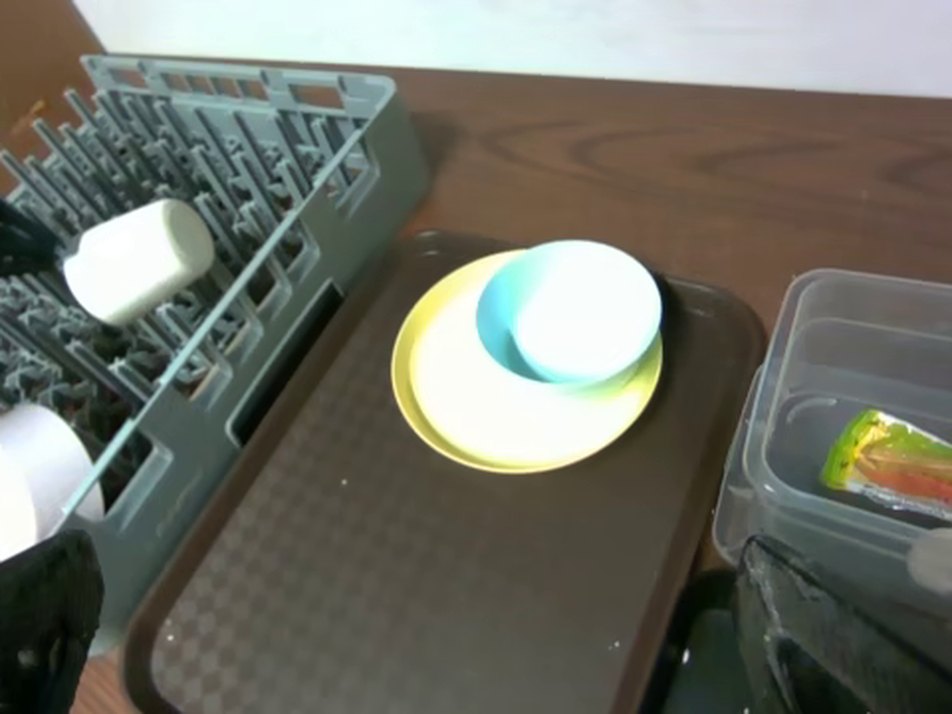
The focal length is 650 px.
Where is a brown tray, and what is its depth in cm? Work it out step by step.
Location: (389, 582)
Opposite edges: (251, 440), (682, 582)
Apparent size = √((682 − 251)² + (582 − 440)²) = 454 px
True size ≈ 30.2 cm
Distance from the camera = focal length × true size ÷ apparent size = 650 × 30.2 ÷ 454 = 43.2 cm
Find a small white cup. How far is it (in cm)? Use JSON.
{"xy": [20, 465], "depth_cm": 39.6}
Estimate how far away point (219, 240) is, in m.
0.620
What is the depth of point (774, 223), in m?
0.474
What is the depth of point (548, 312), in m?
0.473
